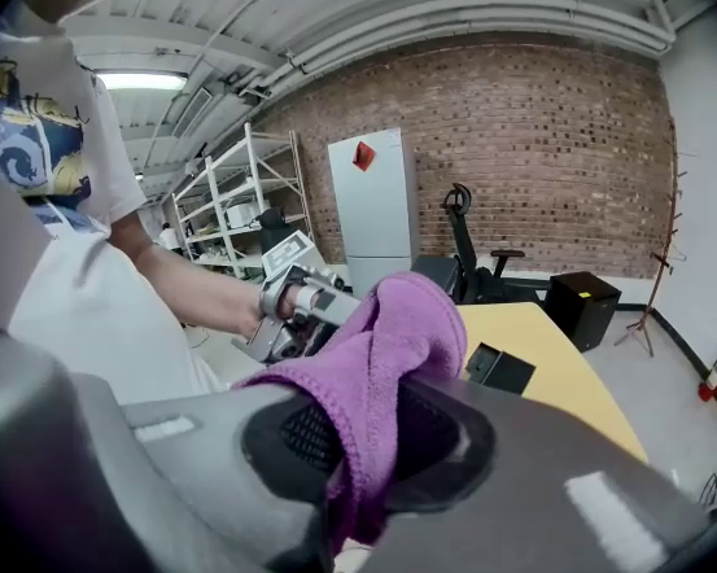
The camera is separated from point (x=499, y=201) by 126 cm.
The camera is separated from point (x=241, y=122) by 190 cm.
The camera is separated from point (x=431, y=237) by 167 cm.
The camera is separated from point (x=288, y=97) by 158 cm.
